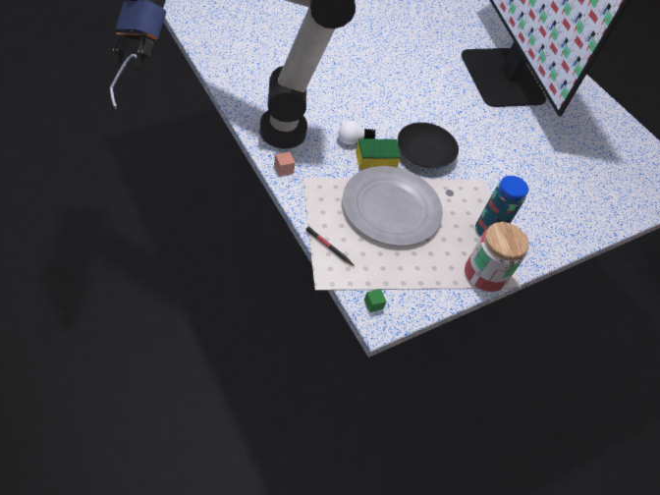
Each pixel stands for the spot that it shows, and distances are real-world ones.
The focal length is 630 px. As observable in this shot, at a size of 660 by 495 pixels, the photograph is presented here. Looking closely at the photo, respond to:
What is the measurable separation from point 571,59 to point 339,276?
0.698 metres

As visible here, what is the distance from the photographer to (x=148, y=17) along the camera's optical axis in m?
1.223

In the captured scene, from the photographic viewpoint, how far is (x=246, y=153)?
139.7 centimetres

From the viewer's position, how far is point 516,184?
4.038ft

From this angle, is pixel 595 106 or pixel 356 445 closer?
pixel 595 106

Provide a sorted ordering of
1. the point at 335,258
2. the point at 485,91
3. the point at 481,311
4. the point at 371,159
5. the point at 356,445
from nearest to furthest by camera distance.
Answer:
the point at 335,258 < the point at 371,159 < the point at 485,91 < the point at 356,445 < the point at 481,311

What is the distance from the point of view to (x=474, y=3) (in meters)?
1.854

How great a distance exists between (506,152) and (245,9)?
789mm

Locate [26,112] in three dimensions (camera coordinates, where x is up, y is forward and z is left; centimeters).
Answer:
(54.1, 245.2, 121.7)

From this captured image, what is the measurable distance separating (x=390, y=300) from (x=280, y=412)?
2.751ft

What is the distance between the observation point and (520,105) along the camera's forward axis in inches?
63.10

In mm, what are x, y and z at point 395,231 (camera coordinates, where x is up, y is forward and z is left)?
(33, 1298, -134)

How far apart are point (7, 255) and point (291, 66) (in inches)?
53.29

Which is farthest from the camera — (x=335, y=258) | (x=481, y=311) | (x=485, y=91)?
(x=481, y=311)

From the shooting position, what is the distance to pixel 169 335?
1987 mm

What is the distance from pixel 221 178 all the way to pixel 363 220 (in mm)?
1227

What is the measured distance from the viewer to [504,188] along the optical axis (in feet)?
4.002

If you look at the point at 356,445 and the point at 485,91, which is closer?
the point at 485,91

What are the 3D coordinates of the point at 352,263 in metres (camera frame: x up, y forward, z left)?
(-0.032, 1.233, -0.043)

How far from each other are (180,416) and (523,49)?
1.372 m

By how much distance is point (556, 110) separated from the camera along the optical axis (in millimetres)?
1447

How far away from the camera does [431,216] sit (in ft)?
4.362

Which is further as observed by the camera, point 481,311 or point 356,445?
point 481,311
